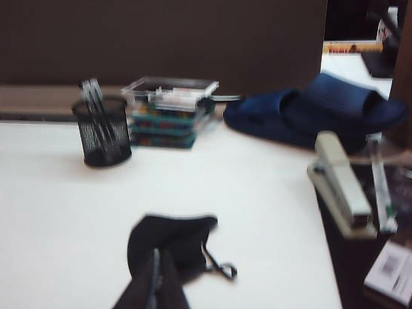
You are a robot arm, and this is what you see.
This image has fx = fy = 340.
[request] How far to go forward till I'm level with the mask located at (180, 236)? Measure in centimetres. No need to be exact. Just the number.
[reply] 22
